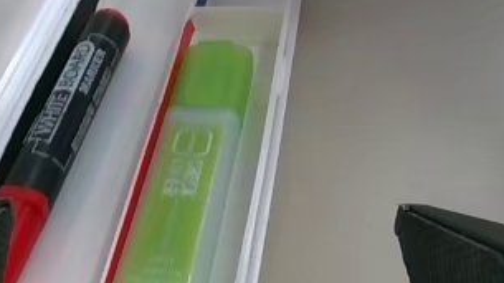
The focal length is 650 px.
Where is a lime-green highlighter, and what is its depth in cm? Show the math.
Position in the image: (166, 265)
Opposite edges: (149, 171), (228, 189)
Apparent span = √((228 − 149)² + (189 − 171)²) = 81 px
True span ≈ 2.2 cm
Depth = focal length × true span / apparent span = 650 × 2.2 / 81 = 17.7 cm
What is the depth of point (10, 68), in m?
0.216
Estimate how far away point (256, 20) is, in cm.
22.0
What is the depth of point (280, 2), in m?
0.241
